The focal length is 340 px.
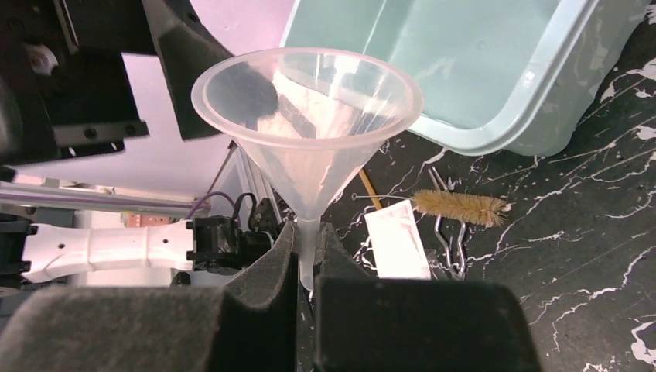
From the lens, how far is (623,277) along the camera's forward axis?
0.237 m

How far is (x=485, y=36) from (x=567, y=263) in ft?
0.758

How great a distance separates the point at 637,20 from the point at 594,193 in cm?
13.4

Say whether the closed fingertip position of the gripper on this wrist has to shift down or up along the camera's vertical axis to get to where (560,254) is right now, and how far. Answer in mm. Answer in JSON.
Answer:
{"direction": "down", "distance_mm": 35}

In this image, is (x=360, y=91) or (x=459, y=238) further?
(x=459, y=238)

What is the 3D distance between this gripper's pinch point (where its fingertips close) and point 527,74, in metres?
0.134

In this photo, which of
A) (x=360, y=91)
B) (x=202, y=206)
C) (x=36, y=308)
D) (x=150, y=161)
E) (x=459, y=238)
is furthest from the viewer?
(x=202, y=206)

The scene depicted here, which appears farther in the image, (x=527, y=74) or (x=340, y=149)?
(x=527, y=74)

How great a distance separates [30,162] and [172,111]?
0.577m

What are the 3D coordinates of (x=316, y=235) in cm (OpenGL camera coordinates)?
(-0.5, -1.7, -12.2)

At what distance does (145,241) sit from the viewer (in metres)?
0.463

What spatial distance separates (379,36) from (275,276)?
0.409 m

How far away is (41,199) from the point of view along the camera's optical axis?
67.9 centimetres

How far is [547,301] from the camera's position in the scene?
271 mm

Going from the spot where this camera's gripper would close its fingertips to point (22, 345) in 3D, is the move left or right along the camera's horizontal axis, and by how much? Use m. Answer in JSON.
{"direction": "left", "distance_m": 0.020}

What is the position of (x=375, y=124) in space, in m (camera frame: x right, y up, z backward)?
(0.015, 0.020, -0.105)

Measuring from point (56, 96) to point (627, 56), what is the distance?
376mm

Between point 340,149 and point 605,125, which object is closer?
point 340,149

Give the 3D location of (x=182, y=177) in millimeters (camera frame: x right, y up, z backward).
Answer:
(-355, 28, -811)

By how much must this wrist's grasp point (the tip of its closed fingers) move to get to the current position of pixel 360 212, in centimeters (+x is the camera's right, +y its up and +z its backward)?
(5.1, -1.3, -29.6)

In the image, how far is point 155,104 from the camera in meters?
0.644

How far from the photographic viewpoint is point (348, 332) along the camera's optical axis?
0.104ft

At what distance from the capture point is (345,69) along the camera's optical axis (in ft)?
0.367

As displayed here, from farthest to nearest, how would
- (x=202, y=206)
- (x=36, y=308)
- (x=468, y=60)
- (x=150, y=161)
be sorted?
(x=202, y=206) > (x=150, y=161) > (x=468, y=60) > (x=36, y=308)

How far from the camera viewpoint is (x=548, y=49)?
0.533ft

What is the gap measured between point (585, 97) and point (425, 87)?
6.64 inches

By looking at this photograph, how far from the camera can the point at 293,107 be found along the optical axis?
0.367 feet
